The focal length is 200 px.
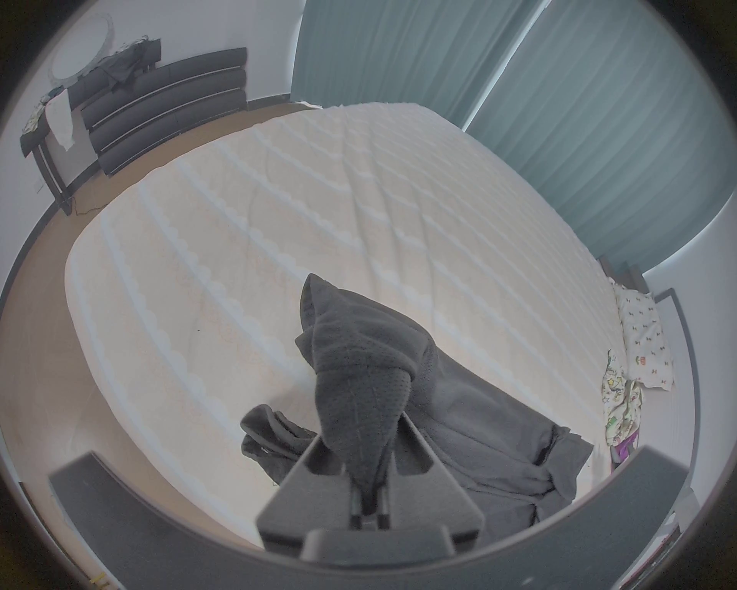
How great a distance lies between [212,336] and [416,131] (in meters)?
0.76

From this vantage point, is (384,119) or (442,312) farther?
(384,119)

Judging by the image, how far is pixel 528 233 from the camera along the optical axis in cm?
45.9

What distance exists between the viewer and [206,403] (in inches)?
5.14

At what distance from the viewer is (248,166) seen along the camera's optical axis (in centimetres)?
25.5

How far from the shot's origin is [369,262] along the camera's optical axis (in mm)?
241

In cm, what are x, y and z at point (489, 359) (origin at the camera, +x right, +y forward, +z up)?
(16.7, 23.9, -8.8)

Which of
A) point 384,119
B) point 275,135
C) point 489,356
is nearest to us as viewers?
point 489,356

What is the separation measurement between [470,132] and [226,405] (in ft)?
5.38

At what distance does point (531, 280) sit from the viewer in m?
0.36

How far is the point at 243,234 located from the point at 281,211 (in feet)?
0.20

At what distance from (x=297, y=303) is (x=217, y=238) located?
13.0 cm

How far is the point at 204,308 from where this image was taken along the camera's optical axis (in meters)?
0.16

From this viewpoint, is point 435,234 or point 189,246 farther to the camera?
point 435,234

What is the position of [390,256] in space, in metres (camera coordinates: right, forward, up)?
(0.031, 0.255, 0.050)

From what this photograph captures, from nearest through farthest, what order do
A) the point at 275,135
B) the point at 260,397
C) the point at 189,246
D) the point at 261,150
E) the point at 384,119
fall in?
1. the point at 260,397
2. the point at 189,246
3. the point at 261,150
4. the point at 275,135
5. the point at 384,119

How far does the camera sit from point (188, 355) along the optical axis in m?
0.14

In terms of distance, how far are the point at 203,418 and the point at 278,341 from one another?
10.0 cm

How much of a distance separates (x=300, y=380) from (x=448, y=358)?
0.16 meters

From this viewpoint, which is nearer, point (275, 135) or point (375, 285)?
point (375, 285)

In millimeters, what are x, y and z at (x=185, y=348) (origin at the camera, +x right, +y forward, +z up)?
(-169, 142, -50)

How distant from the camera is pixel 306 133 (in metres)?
0.34

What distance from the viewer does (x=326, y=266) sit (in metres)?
0.22
